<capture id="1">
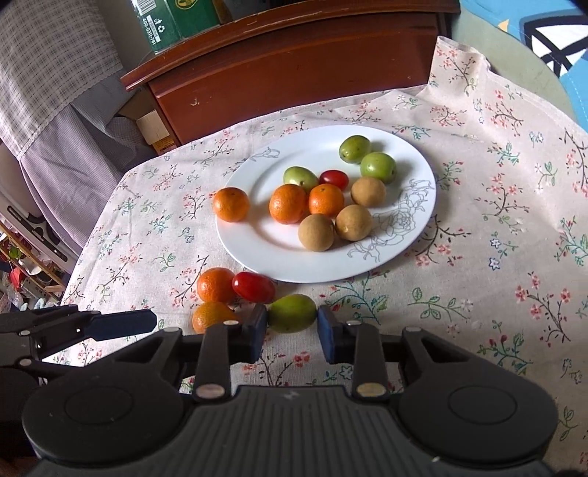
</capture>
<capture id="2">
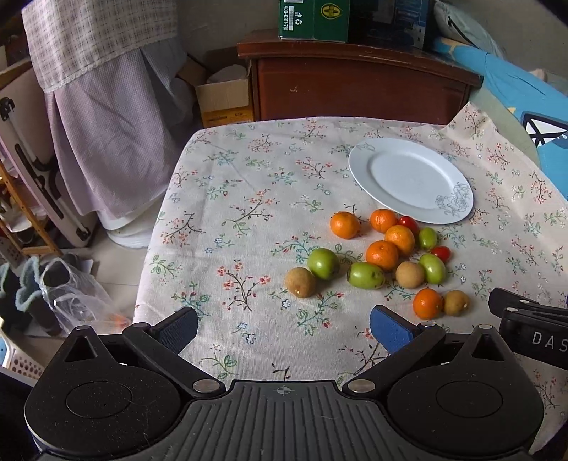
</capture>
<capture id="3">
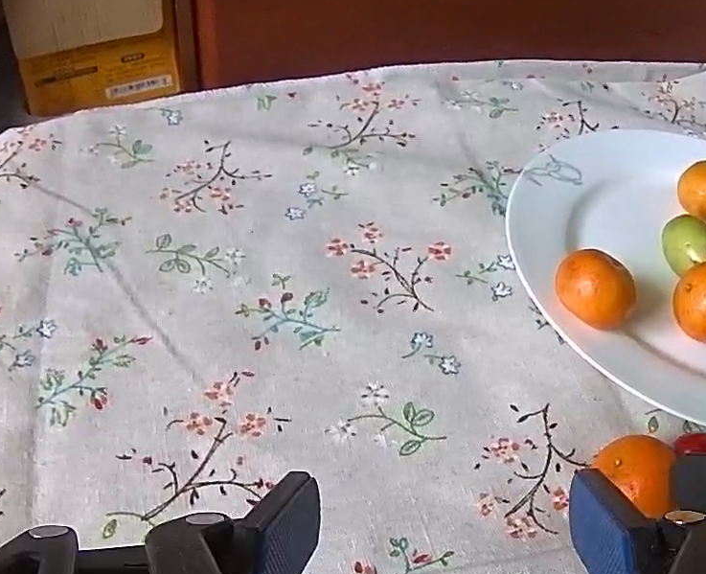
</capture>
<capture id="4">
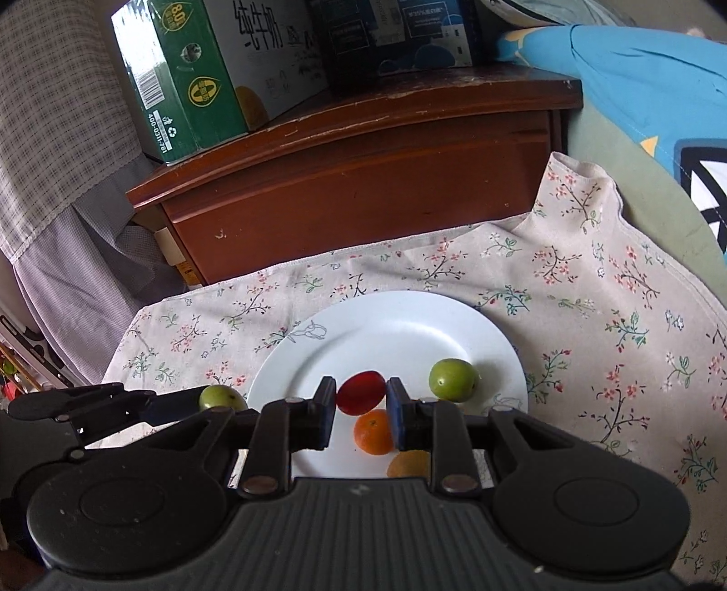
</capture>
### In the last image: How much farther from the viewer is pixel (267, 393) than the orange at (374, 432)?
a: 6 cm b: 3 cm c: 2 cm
a

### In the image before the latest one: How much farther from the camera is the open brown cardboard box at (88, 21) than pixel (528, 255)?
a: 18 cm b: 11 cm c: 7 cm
a

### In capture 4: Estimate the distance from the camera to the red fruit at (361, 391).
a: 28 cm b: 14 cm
b

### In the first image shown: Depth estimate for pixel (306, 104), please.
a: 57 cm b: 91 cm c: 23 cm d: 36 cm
d

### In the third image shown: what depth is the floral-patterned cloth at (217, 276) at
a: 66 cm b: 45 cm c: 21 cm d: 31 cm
d

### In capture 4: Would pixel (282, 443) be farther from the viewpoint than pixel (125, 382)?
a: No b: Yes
a

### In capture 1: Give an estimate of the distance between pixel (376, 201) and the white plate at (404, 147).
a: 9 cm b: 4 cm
a

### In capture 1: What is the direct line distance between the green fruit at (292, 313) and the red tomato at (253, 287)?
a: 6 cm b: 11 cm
a

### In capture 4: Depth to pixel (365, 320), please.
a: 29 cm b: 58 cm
a

